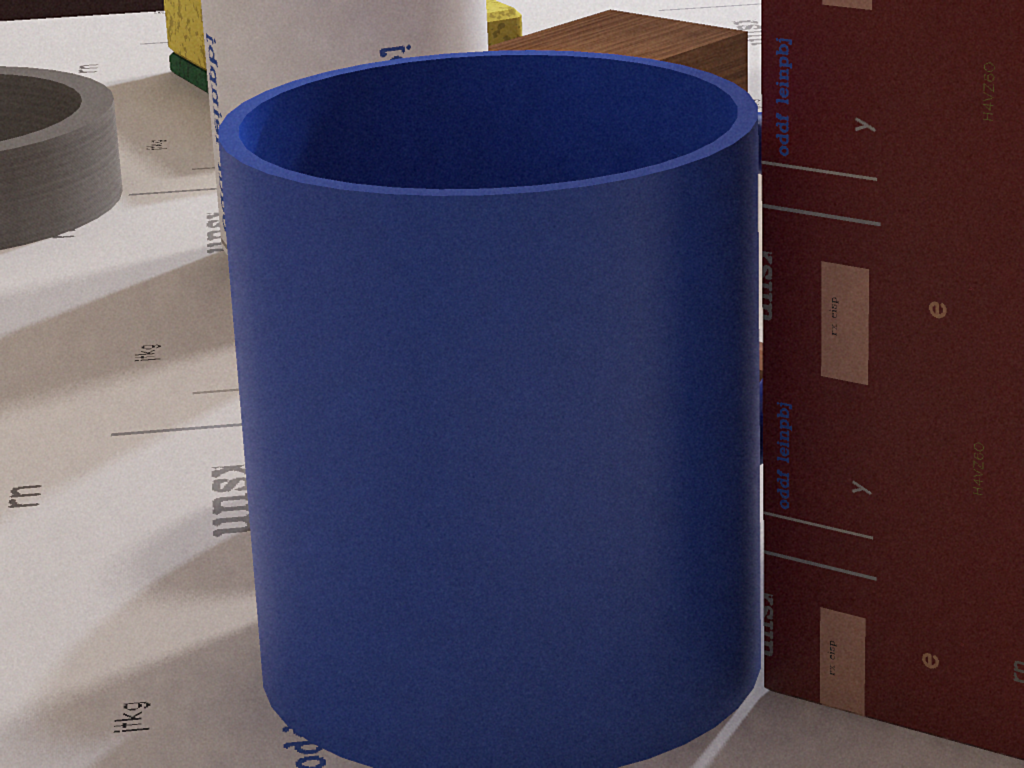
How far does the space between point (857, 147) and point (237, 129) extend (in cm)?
9.0

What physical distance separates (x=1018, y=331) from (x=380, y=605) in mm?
97

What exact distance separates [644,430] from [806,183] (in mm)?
42

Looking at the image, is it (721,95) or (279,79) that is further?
(279,79)

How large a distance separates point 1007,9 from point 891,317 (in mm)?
48

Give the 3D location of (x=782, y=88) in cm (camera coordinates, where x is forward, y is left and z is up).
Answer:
(36.6, -3.8, 4.1)

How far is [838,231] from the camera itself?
0.368 meters

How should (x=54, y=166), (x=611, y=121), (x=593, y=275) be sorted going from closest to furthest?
(x=593, y=275), (x=611, y=121), (x=54, y=166)

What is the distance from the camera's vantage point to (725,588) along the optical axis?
0.388m

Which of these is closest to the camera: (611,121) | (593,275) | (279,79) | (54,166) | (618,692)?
(593,275)

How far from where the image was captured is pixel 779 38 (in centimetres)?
36.4

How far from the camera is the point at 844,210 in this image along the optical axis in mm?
367

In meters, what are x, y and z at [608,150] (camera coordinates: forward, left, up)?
(0.419, -0.015, 0.037)

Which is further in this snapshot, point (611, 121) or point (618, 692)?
point (611, 121)

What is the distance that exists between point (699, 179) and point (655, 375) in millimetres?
28

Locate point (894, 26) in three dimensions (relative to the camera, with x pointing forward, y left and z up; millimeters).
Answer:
(353, -52, 48)

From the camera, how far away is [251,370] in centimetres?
38.1

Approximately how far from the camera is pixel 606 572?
371mm

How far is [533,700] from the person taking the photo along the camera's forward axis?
37.5cm

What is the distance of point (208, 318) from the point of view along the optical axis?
0.573 m

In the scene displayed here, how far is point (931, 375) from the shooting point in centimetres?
36.7

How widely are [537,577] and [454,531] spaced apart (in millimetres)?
14

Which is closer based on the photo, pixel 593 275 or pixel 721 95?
pixel 593 275
